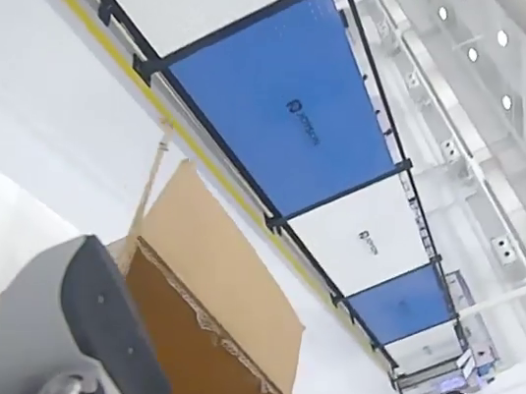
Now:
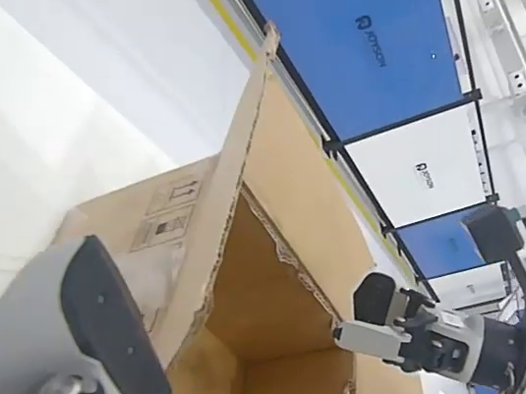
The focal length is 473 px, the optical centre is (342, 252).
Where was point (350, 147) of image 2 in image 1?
[293, 222]
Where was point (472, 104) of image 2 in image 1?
[404, 173]
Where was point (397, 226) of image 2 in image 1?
[347, 295]
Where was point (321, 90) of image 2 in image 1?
[262, 170]
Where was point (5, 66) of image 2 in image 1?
out of view
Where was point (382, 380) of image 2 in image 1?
out of view
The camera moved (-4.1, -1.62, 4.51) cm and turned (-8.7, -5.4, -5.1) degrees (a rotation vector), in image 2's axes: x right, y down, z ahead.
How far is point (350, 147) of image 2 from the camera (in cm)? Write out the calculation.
Match in image 1: (293, 222)
Lens distortion: small
Corrected for the turn = (293, 222) rotated by (8.7, 5.4, 5.1) degrees = (343, 147)
Parallax in x = 343 − 350 = -7 px, too small to triangulate
Depth ≈ 351.9 cm
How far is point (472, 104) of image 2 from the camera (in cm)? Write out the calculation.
Match in image 1: (404, 173)
Lens distortion: small
Corrected for the turn = (404, 173) rotated by (8.7, 5.4, 5.1) degrees = (464, 103)
Parallax in x = 464 − 472 = -8 px, too small to triangulate
Depth ≈ 321.4 cm
